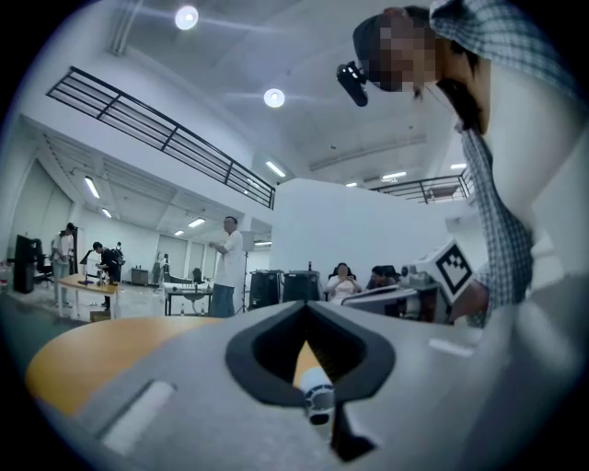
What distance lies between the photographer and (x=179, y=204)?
2.49 m

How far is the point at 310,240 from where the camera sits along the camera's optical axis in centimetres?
274.9

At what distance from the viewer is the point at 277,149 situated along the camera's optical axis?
12.573ft

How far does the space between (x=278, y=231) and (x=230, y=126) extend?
114.42 inches

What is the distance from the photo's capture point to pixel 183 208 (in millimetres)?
2608

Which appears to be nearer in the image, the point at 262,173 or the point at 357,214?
the point at 357,214

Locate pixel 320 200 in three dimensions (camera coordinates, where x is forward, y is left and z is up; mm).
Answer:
(2898, -494, 729)

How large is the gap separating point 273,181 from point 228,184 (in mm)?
2628

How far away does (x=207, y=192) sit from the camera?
2119 mm

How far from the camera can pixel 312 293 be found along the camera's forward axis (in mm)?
1965

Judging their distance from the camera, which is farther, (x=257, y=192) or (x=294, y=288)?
(x=257, y=192)

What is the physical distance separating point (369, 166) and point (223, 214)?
5445 mm

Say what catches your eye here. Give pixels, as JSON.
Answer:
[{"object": "fan", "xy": [319, 393]}, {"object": "table", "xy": [138, 348]}]

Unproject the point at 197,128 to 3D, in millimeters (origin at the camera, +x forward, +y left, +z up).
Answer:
(2002, 1994, 2112)

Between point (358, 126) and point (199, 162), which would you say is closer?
point (199, 162)

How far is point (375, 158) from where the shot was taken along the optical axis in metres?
4.43

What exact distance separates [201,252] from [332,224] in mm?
5059

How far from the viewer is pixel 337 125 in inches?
136.23
